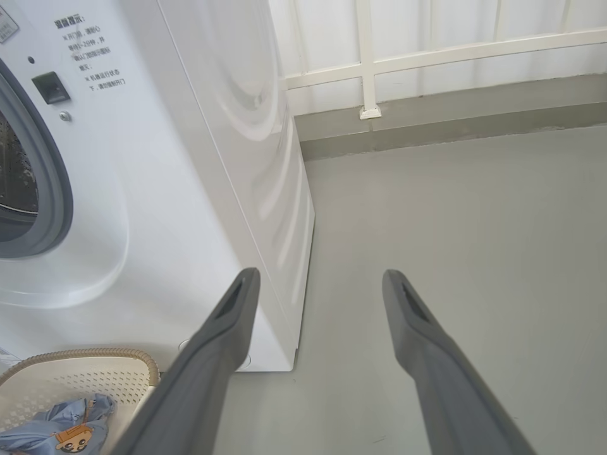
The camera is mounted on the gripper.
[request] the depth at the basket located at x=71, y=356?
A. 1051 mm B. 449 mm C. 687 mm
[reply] B.
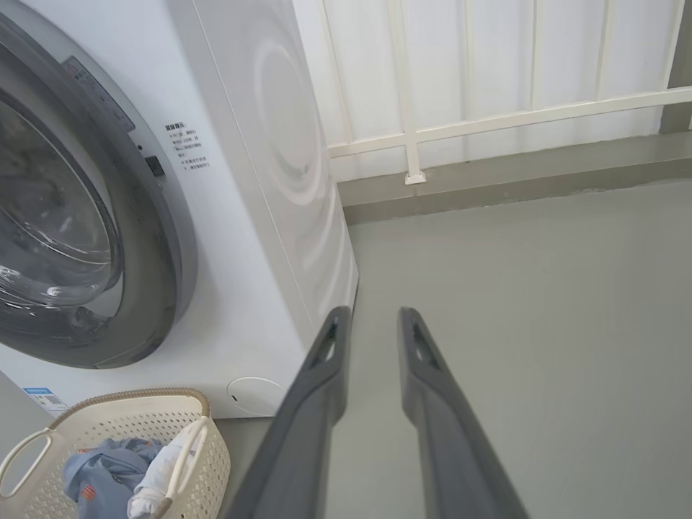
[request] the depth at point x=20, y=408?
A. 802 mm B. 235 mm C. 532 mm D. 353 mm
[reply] A.
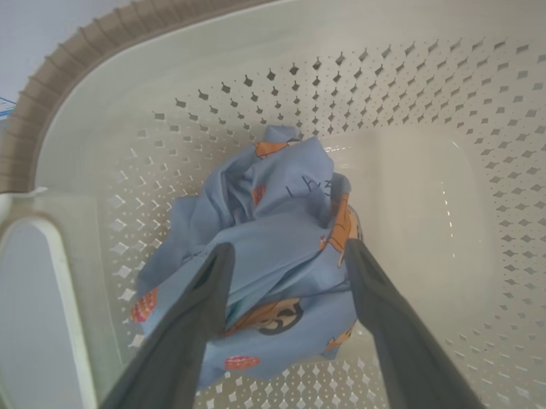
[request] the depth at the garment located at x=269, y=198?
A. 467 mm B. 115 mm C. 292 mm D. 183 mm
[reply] D.
